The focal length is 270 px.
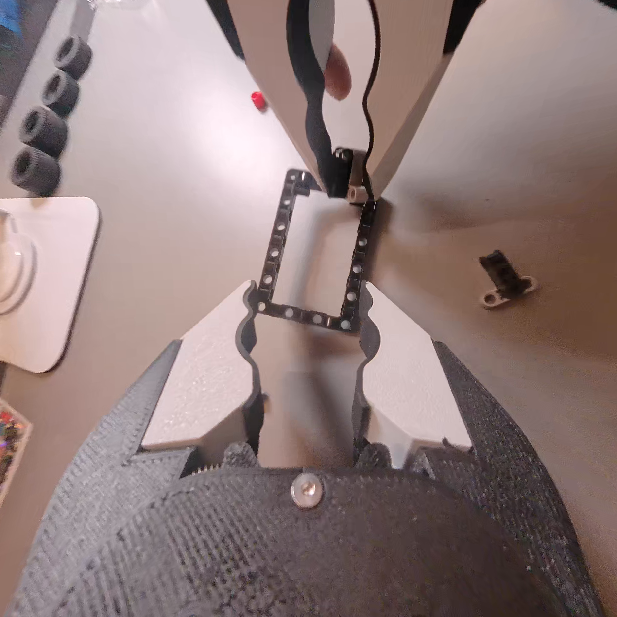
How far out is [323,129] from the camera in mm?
119

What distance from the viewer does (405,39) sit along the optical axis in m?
0.076

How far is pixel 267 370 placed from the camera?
0.553 feet

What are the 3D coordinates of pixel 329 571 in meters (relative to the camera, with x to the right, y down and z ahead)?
(0.003, 0.040, 0.041)

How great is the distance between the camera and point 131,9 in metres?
0.288

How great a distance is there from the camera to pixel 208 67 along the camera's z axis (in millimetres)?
233

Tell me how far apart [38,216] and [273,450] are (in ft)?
1.117

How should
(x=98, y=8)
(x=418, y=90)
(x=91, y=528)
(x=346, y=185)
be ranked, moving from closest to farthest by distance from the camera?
1. (x=91, y=528)
2. (x=418, y=90)
3. (x=346, y=185)
4. (x=98, y=8)

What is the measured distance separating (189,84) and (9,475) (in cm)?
38.1

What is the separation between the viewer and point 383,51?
0.080 meters

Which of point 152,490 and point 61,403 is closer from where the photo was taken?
point 152,490

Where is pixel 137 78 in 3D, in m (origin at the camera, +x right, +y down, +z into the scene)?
(-0.170, -0.229, 0.265)

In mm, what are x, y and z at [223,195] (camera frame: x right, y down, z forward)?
(-65, -87, 204)

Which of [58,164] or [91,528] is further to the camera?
[58,164]

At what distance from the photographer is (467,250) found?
0.141 m

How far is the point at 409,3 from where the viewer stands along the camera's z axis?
70 mm

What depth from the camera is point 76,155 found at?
0.281 metres

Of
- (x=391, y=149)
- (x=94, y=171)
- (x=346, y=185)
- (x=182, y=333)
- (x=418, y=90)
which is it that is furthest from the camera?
(x=94, y=171)

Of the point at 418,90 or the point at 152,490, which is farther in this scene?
the point at 418,90

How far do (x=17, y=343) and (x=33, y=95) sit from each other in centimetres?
31.6

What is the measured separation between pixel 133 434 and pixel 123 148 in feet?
0.976

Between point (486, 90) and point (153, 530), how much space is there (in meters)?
0.231

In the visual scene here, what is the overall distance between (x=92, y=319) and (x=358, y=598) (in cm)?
27.6
